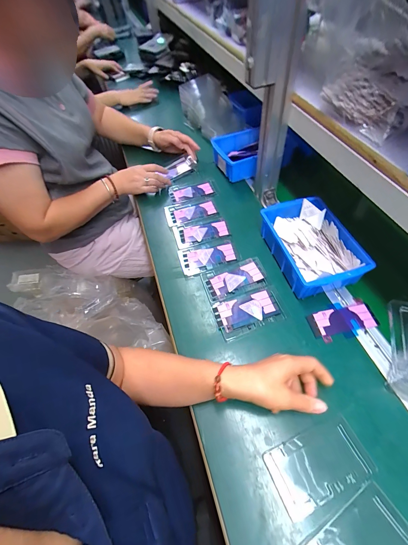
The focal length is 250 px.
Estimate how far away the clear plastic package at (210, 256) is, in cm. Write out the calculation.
Opposite edges: (180, 264), (236, 252)
True size ≈ 12.4 cm
Size in the image = √((236 - 180)² + (264 - 252)²) = 57 px
Distance = focal length · true size / size in the image = 250 · 12.4 / 57 = 54.4 cm
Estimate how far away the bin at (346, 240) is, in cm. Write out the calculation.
Opposite edges: (289, 200), (339, 287)
True size ≈ 20.0 cm
Size in the image = √((339 - 289)² + (287 - 200)²) = 100 px
Distance = focal length · true size / size in the image = 250 · 20.0 / 100 = 50.0 cm
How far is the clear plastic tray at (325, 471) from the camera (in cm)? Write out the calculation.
Opposite edges: (277, 491), (360, 443)
True size ≈ 12.7 cm
Size in the image = √((360 - 277)² + (491 - 443)²) = 96 px
Distance = focal length · true size / size in the image = 250 · 12.7 / 96 = 33.1 cm
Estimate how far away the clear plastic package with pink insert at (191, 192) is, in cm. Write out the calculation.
Opposite edges: (169, 196), (214, 188)
True size ≈ 12.2 cm
Size in the image = √((214 - 169)² + (196 - 188)²) = 46 px
Distance = focal length · true size / size in the image = 250 · 12.2 / 46 = 66.3 cm
